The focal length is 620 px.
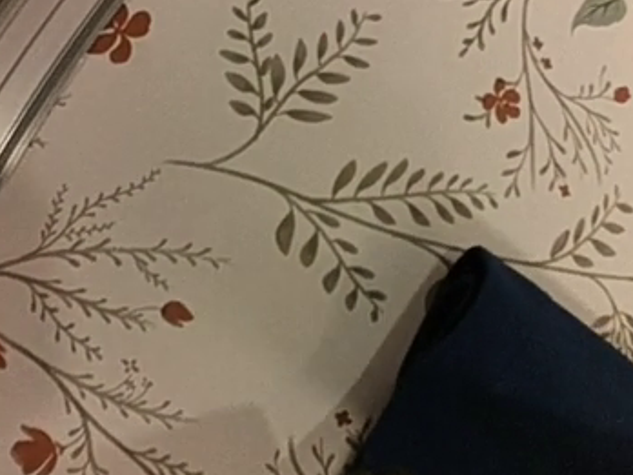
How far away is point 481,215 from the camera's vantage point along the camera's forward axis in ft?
0.54

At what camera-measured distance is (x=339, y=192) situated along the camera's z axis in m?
0.15

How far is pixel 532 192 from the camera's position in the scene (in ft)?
0.56

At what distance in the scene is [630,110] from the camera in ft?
0.61

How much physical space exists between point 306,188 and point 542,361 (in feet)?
0.26

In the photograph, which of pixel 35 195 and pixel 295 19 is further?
pixel 295 19

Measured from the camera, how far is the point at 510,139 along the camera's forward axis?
0.558ft

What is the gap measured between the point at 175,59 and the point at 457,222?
3.32 inches

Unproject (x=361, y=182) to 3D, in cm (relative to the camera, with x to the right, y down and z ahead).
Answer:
(1.1, -1.4, 15.6)

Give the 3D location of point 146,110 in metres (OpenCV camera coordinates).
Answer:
(-0.041, -0.029, 0.141)

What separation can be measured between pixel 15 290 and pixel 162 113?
54 millimetres

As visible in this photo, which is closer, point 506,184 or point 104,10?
point 104,10

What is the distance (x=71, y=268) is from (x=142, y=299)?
0.02 metres

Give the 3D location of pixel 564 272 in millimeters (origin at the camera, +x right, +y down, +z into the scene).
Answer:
(73, 11, 172)

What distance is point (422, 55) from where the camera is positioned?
16.4 cm

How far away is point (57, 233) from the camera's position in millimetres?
134

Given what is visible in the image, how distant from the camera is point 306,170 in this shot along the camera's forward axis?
5.98 inches

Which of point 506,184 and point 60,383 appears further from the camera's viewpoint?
point 506,184

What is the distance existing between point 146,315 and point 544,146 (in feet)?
0.40

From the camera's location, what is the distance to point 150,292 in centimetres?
13.9
